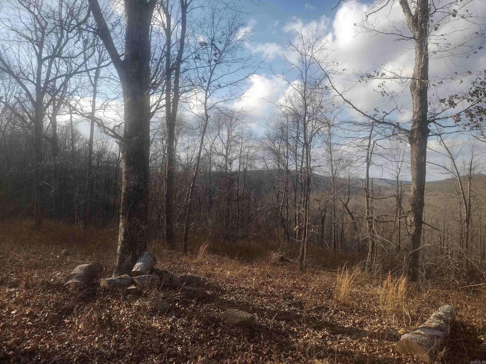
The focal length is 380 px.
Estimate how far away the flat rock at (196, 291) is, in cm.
520.0
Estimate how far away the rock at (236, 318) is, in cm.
410.0
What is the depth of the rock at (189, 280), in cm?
615.0
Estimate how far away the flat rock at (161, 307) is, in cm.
450.0
